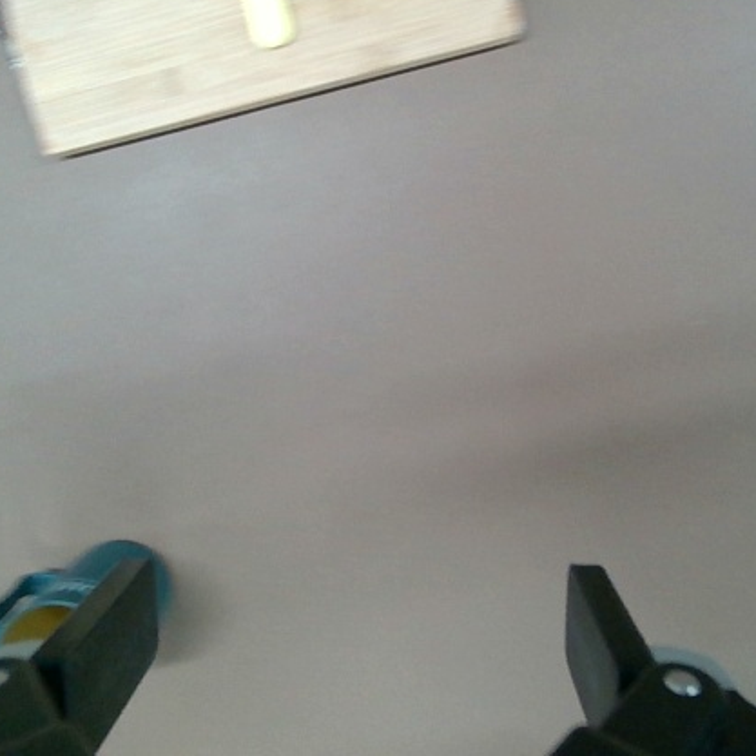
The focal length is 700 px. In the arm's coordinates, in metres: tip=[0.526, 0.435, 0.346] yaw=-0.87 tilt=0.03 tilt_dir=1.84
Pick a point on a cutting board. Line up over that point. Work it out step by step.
Cutting board: pixel (176, 46)
Spot straight below the gripper: (410, 357)
Gap right in the image ≈ -0.155 m
Gap up in the image ≈ 0.215 m
Image right, in the arm's axes = (cos(yaw), sin(yaw)) = (cos(-0.87), sin(-0.87)) = (0.645, -0.764)
Image up, in the arm's axes = (-sin(yaw), cos(yaw)) = (0.764, 0.645)
Move = gap right × image right + gap up × image up = -0.155 × (0.645, -0.764) + 0.215 × (0.764, 0.645) = (0.064, 0.257) m
Goal = tip + move = (0.526, 0.435) + (0.064, 0.257) = (0.590, 0.692) m
Length of the move = √(0.064² + 0.257²) = 0.265 m
Lined up already (within 0.02 m)? 0.265 ≥ 0.02, so no
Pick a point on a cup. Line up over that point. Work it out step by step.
Cup: pixel (57, 595)
Spot straight below the gripper: (410, 357)
Gap right in the image ≈ -0.234 m
Gap up in the image ≈ -0.149 m
Image right, in the arm's axes = (cos(yaw), sin(yaw)) = (cos(-0.87), sin(-0.87)) = (0.645, -0.764)
Image up, in the arm's axes = (-sin(yaw), cos(yaw)) = (0.764, 0.645)
Move = gap right × image right + gap up × image up = -0.234 × (0.645, -0.764) + (-0.149) × (0.764, 0.645) = (-0.265, 0.083) m
Goal = tip + move = (0.526, 0.435) + (-0.265, 0.083) = (0.261, 0.518) m
Length of the move = √((-0.265)² + 0.083²) = 0.278 m
Lined up already (within 0.02 m)? 0.278 ≥ 0.02, so no
